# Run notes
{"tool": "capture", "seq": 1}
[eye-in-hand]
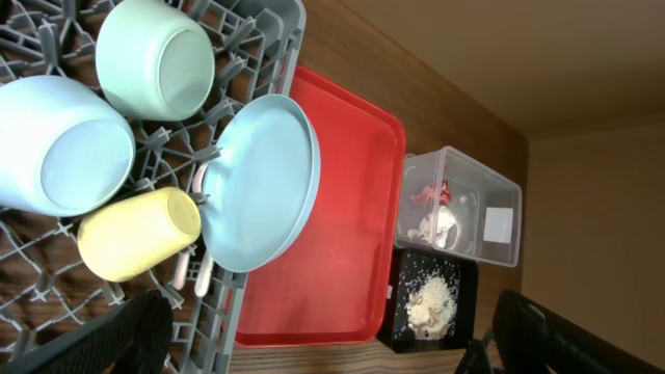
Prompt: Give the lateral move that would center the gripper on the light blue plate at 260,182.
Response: 7.9 centimeters left

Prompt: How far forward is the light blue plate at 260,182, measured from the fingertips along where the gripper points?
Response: about 26.0 centimeters

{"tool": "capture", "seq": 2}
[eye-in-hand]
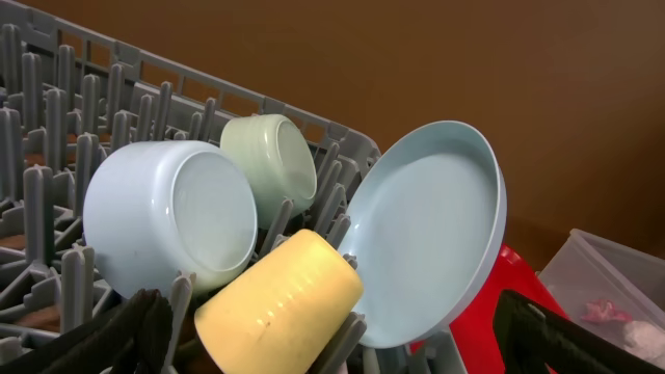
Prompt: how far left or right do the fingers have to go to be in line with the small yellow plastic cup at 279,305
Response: 2.9 centimeters left

